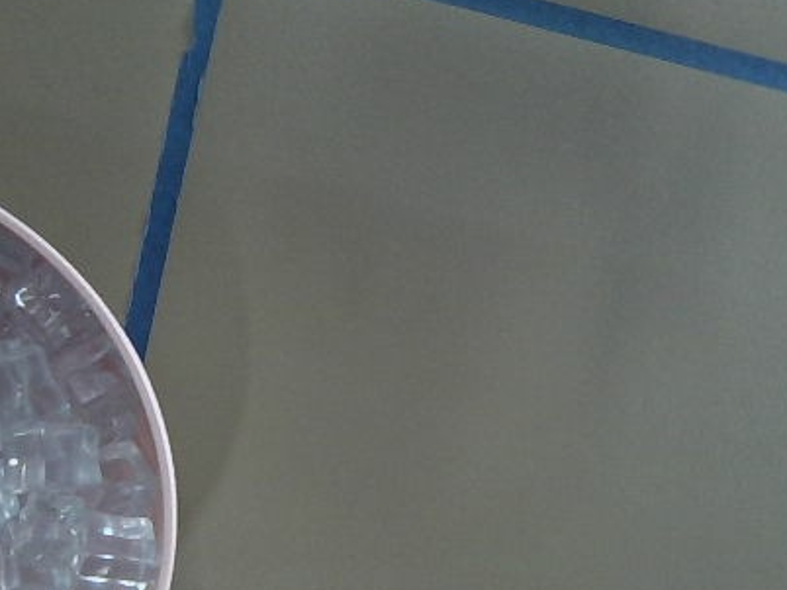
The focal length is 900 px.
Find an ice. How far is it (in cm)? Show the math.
Position in the image: (46, 453)
Edges: (4, 458), (96, 454)
Size in the image = sqrt((96 - 4)^2 + (458 - 454)^2) = 92 px
Real size ≈ 3.0 cm
Depth = focal length * real size / size in the image = 900 * 3.0 / 92 = 29.3 cm
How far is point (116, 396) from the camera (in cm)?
29.1
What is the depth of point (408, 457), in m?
0.357
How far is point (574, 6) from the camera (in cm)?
34.3
